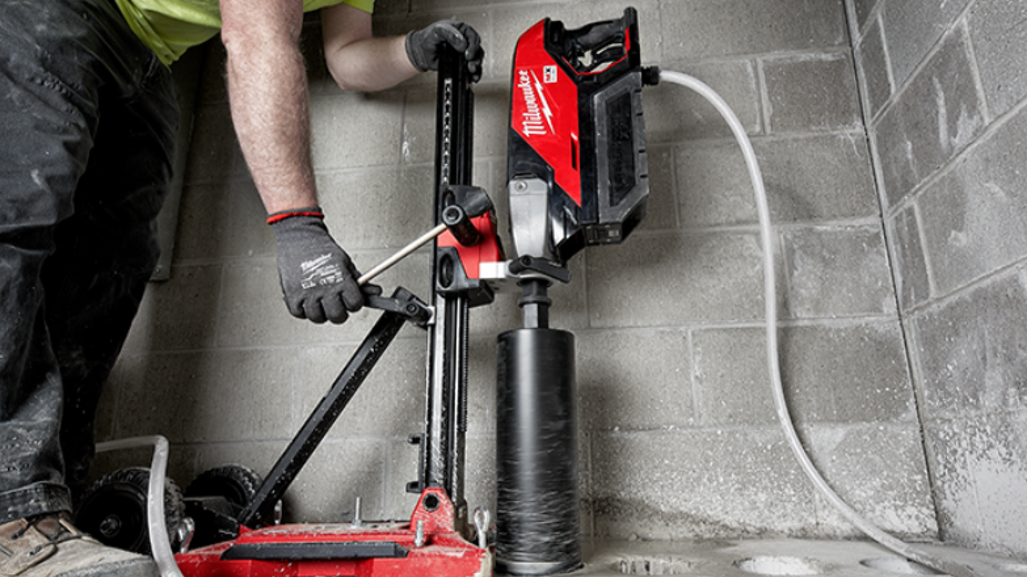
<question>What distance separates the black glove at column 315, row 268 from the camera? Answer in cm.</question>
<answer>around 115.0 cm</answer>
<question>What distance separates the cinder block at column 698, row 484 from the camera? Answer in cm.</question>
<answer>around 141.0 cm</answer>
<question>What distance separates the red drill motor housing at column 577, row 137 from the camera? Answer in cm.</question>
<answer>around 127.0 cm</answer>
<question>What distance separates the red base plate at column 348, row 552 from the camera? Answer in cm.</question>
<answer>around 104.2 cm</answer>
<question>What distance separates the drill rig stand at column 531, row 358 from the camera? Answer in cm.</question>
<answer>around 113.7 cm</answer>
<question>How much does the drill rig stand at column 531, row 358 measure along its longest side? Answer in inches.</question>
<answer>around 42.5 in</answer>
